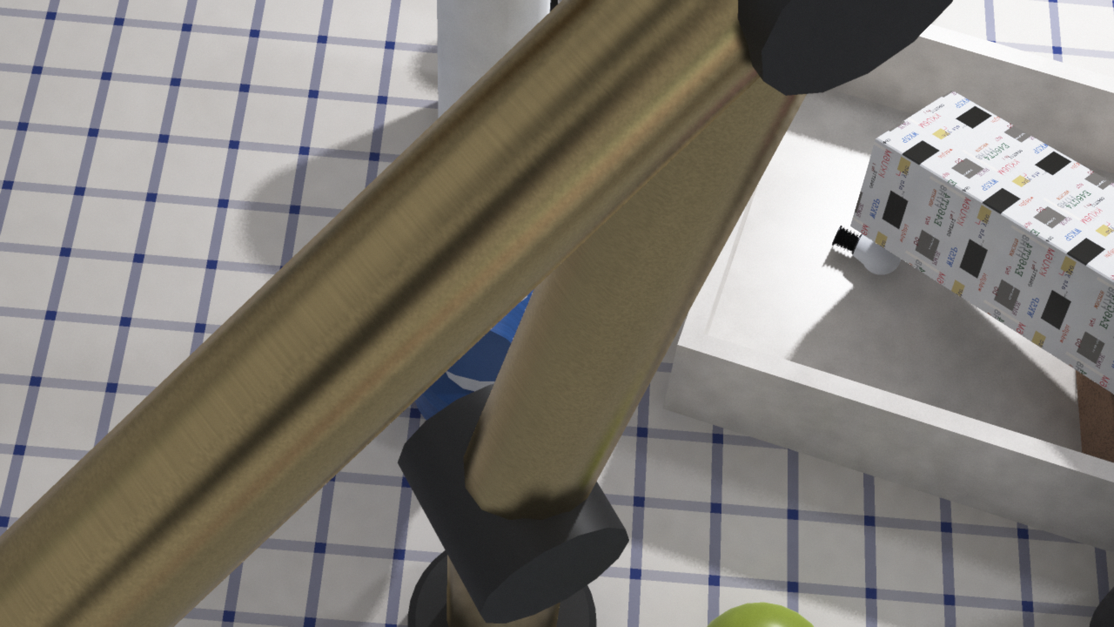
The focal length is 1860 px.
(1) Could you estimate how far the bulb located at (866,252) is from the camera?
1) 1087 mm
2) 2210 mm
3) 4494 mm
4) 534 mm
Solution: 1) 1087 mm
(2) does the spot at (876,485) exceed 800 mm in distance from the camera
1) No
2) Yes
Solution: 2) Yes
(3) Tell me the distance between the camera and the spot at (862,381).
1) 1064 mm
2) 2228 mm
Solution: 1) 1064 mm
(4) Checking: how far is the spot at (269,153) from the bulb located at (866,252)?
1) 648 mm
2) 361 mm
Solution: 2) 361 mm
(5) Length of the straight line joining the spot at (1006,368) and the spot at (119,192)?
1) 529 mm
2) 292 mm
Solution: 1) 529 mm
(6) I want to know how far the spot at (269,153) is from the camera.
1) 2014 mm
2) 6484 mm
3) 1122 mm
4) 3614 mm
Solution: 3) 1122 mm
